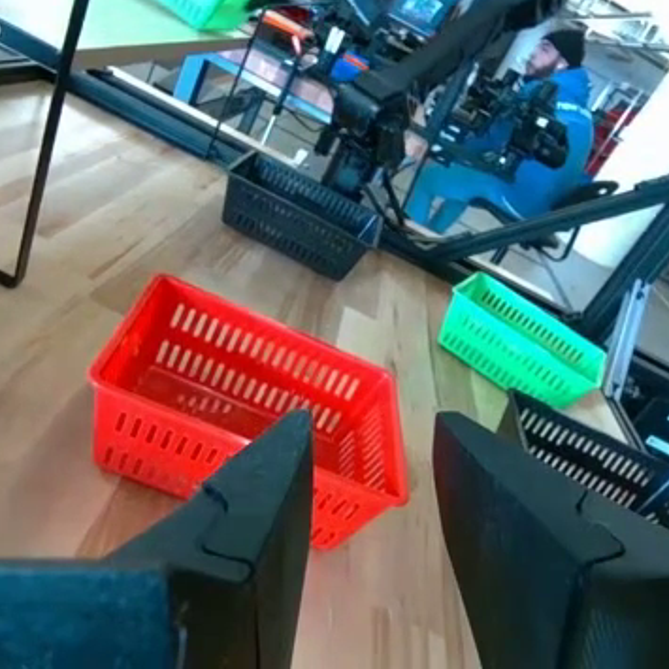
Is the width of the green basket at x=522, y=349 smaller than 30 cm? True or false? true
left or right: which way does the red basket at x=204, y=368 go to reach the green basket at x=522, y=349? right
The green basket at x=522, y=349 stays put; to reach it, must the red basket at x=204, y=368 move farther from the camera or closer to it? farther
